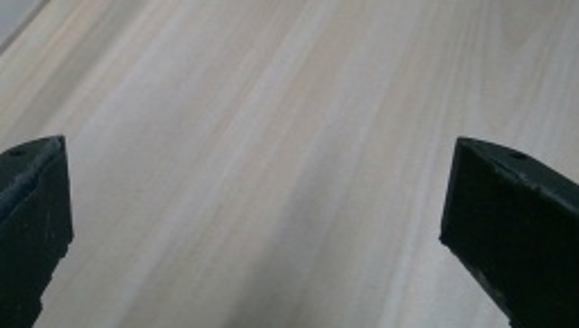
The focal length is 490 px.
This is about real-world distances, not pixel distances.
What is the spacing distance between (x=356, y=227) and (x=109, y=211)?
7.4cm

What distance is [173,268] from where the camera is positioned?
0.449 feet

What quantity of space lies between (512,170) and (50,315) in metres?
0.113

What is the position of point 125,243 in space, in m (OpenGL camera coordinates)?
(-0.047, -0.023, -0.137)

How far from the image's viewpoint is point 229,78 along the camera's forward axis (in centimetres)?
16.8

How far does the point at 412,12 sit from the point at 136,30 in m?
0.107

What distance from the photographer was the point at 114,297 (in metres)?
0.130

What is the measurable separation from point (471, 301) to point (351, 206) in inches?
1.66

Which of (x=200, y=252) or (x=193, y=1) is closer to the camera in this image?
(x=200, y=252)

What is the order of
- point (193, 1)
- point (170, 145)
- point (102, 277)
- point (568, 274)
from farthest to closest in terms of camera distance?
point (193, 1)
point (170, 145)
point (102, 277)
point (568, 274)

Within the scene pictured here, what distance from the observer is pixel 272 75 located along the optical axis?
0.172 meters

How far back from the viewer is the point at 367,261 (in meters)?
0.150

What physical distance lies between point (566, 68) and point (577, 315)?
0.153 meters

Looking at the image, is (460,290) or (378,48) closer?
(460,290)

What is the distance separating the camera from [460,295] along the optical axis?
0.152 metres

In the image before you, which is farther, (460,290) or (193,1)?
(193,1)

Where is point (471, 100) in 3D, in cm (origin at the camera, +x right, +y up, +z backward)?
(6.4, 2.3, -18.5)

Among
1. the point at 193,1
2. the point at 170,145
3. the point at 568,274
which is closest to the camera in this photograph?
the point at 568,274

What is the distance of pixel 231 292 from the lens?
0.452ft

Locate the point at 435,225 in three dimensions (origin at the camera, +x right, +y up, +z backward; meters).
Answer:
(0.044, -0.018, -0.160)

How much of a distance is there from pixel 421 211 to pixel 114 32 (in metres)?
0.119

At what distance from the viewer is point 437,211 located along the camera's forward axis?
0.162 m

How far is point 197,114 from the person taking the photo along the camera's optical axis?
15.9 cm
